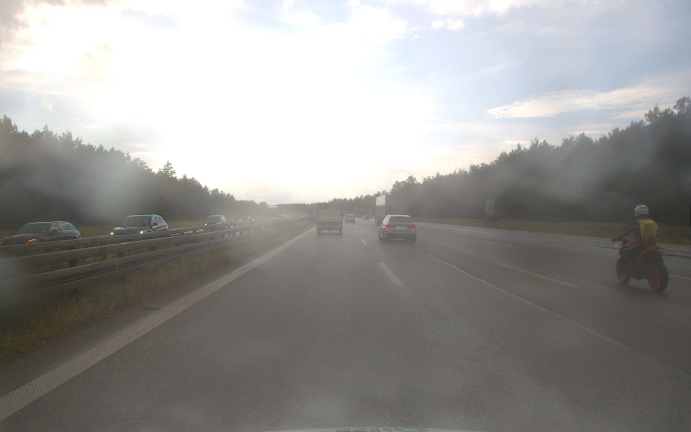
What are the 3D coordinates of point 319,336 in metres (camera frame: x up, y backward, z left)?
(-1.46, -7.19, 0.39)

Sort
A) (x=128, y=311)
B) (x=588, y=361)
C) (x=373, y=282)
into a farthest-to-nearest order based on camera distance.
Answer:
1. (x=373, y=282)
2. (x=128, y=311)
3. (x=588, y=361)

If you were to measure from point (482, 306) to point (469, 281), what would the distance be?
340 cm

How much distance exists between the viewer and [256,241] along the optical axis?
87.9 ft

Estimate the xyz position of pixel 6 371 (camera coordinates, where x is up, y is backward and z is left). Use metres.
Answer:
(-1.45, -5.54, 3.29)

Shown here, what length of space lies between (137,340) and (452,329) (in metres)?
3.94

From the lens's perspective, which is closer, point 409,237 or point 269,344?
point 269,344

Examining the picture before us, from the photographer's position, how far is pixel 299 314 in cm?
875

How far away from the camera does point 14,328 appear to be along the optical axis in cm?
696

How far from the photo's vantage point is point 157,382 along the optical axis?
17.2ft

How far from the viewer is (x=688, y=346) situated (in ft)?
22.4

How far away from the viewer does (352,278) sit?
13.7m

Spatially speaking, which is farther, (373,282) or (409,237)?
(409,237)

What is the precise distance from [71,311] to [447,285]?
7.52 meters

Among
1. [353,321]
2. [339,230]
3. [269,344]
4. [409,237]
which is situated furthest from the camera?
[339,230]

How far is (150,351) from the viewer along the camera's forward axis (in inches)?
248

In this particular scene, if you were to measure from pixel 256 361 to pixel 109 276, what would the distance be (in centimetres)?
476

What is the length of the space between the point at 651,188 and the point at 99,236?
53.4m

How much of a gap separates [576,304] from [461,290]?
8.03ft

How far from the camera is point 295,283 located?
12605 millimetres

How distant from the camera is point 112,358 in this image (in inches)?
240

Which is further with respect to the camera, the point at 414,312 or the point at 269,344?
the point at 414,312

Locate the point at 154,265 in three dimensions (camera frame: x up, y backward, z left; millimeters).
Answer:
(-987, -11330, 3841)
